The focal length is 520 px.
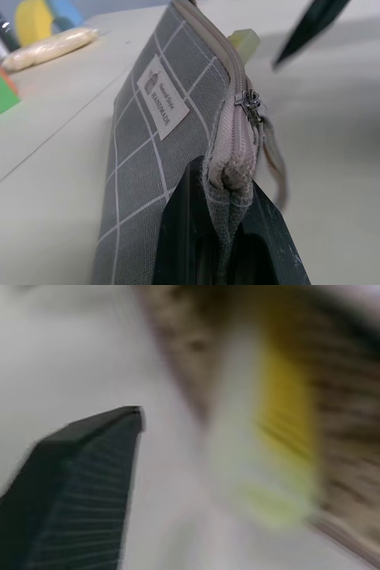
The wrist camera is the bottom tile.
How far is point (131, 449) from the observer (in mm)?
101

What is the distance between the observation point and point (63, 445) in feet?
0.257

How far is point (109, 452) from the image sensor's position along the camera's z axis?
3.47 inches

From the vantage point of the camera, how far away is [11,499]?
70mm

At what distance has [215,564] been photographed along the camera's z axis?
17.6cm

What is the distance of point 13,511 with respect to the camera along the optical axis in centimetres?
6.8

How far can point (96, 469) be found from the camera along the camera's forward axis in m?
0.082
